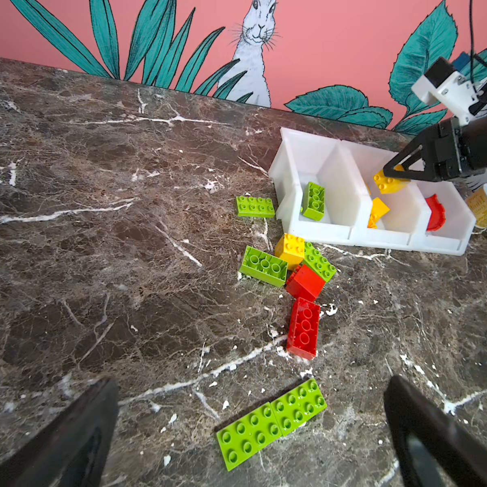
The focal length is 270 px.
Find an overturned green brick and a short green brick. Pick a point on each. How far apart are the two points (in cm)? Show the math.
Overturned green brick: pixel (264, 266), depth ≈ 38.6 cm
Short green brick: pixel (255, 206), depth ≈ 44.4 cm
Gap across the image ≈ 8.5 cm
Depth gap = 44.4 - 38.6 = 5.8 cm
Distance = sqrt(gap across the image^2 + depth gap^2) = sqrt(8.5^2 + 5.8^2) = 10.3 cm
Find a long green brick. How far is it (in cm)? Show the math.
Position in the image: (271, 421)
Opposite edges: (222, 452), (276, 418)
Size in the image = sqrt((276 - 222)^2 + (452 - 418)^2) = 64 px
Real size ≈ 6.3 cm
Distance from the camera = focal length * real size / size in the image = 270 * 6.3 / 64 = 26.6 cm
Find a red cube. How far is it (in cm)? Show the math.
Position in the image: (305, 282)
Opposite edges: (291, 274), (318, 295)
Size in the image = sqrt((318 - 291)^2 + (295 - 274)^2) = 34 px
Real size ≈ 4.4 cm
Distance from the camera = focal length * real size / size in the image = 270 * 4.4 / 34 = 34.9 cm
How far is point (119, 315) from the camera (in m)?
0.309
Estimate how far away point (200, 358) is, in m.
0.311
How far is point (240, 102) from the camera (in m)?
0.653
